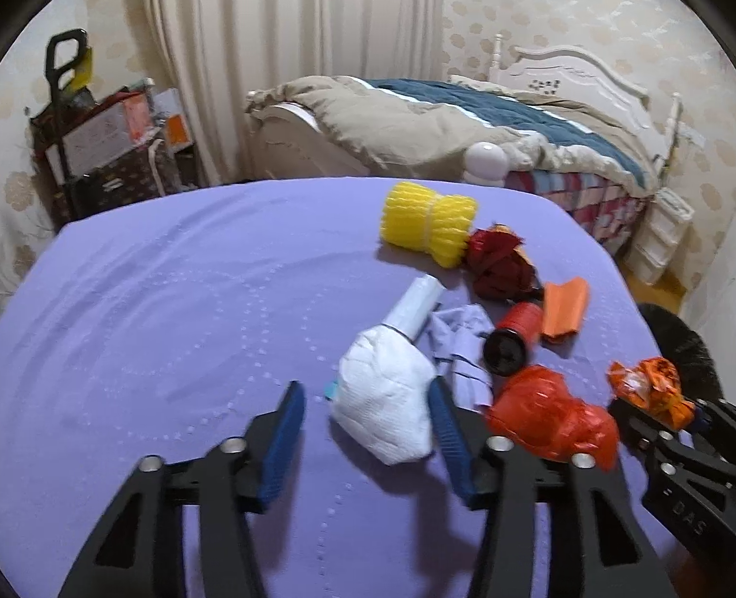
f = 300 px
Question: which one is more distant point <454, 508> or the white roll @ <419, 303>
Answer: white roll @ <419, 303>

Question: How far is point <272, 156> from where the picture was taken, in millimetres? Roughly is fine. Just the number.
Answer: 1264

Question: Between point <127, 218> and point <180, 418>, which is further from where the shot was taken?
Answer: point <127, 218>

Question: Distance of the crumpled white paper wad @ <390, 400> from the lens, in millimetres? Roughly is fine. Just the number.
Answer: 103

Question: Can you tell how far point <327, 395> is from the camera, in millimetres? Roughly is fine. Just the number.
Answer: 138

